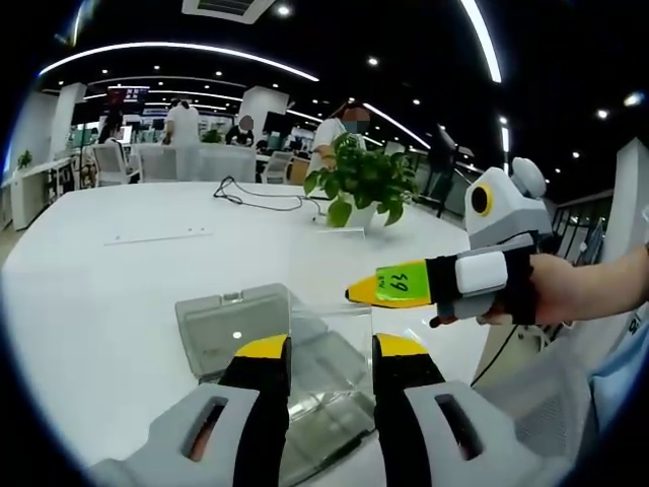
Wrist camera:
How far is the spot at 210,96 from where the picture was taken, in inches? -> approximately 158.4 in
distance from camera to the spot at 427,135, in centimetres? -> approximately 465.1 cm
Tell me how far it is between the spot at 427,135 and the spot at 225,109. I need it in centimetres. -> approximately 531.9 cm
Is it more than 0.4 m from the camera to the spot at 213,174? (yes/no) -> yes
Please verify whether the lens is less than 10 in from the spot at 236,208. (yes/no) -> no
